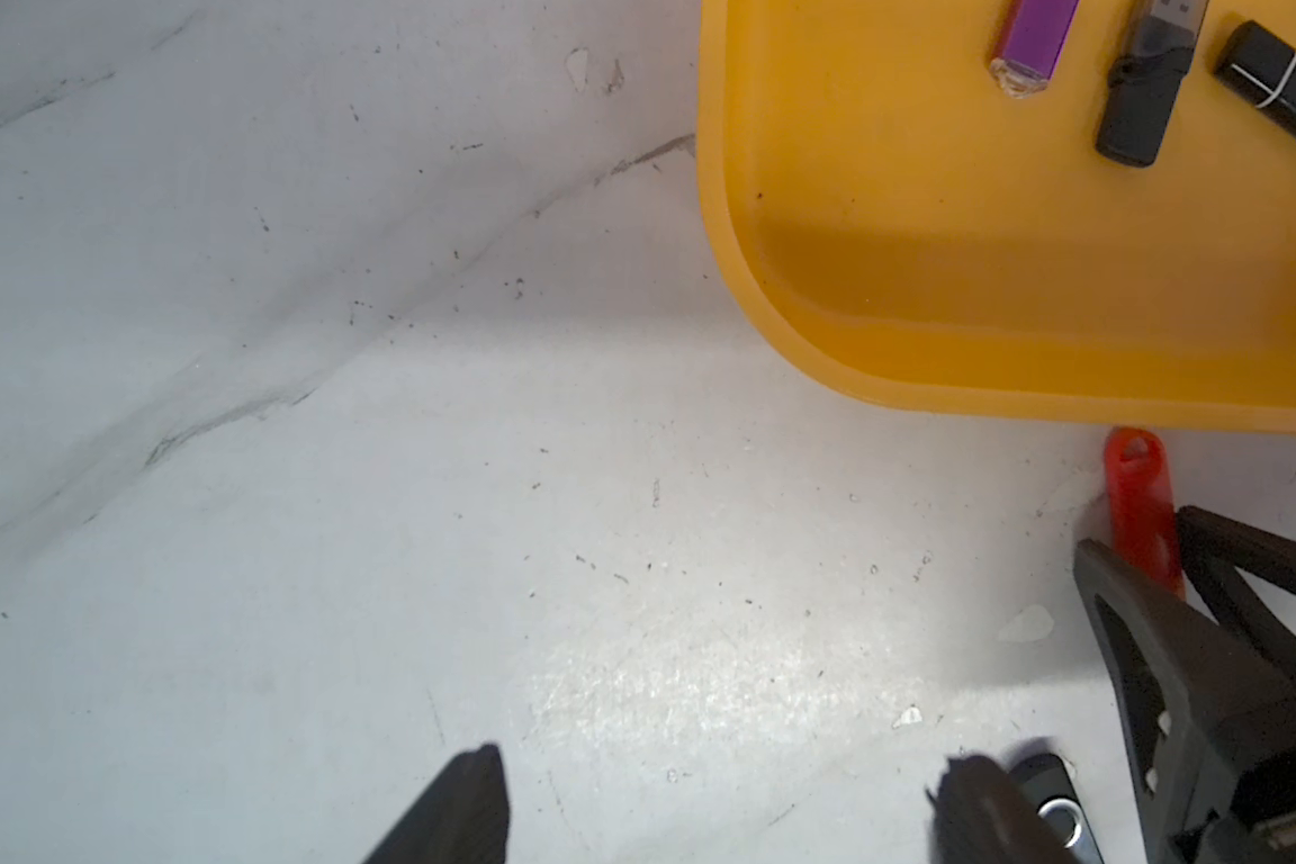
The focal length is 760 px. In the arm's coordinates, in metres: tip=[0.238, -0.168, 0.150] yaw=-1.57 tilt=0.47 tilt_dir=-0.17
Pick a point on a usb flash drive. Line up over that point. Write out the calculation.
Usb flash drive: at (1136, 509)
Where the gripper would land: (694, 543)
Offset right in the image ≈ 0.134 m
Offset up in the image ≈ 0.010 m
Image right, in the arm's axes = (cos(yaw), sin(yaw)) = (cos(-1.57), sin(-1.57)) = (0.001, -1.000)
Image up, in the arm's axes = (-sin(yaw), cos(yaw)) = (1.000, 0.001)
Move = offset right * image right + offset up * image up = 0.134 * (0.001, -1.000) + 0.010 * (1.000, 0.001) = (0.010, -0.134) m
New position = tip + move = (0.238, -0.168) + (0.010, -0.134) = (0.248, -0.302) m
Distance to move = sqrt(0.010^2 + (-0.134)^2) = 0.134 m
Lined up to begin with (within 0.02 m)? 0.134 >= 0.02, so no
